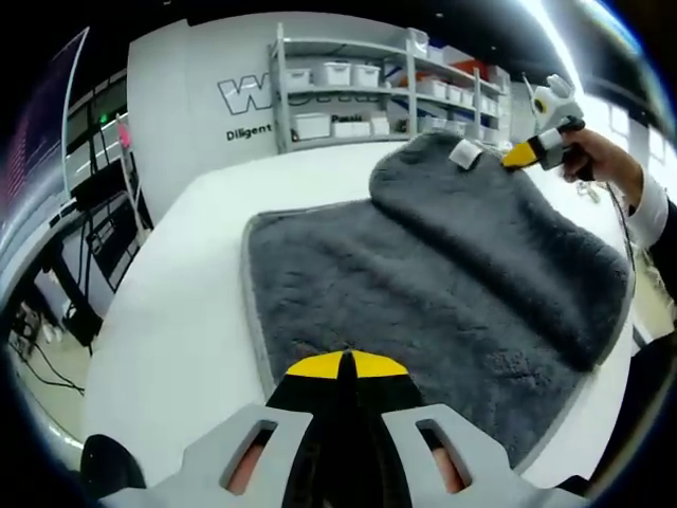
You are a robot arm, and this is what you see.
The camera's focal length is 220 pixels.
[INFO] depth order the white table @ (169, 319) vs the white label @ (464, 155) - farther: The white label.
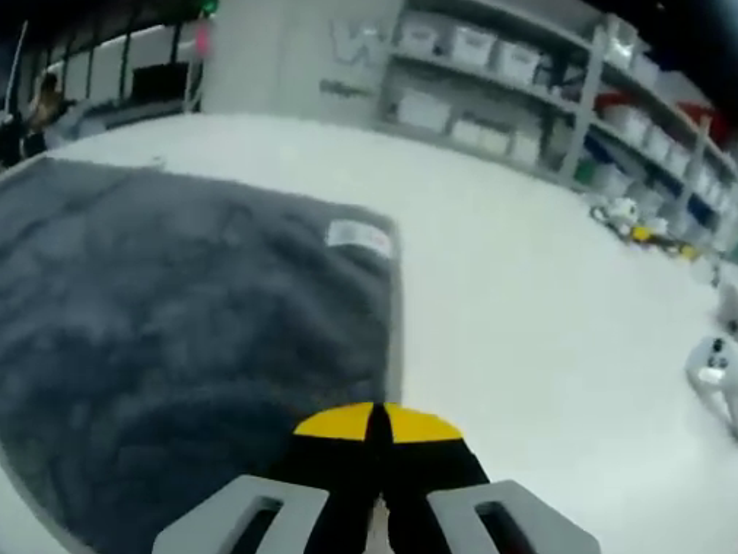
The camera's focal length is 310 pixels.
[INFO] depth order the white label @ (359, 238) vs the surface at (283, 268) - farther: The white label @ (359, 238).
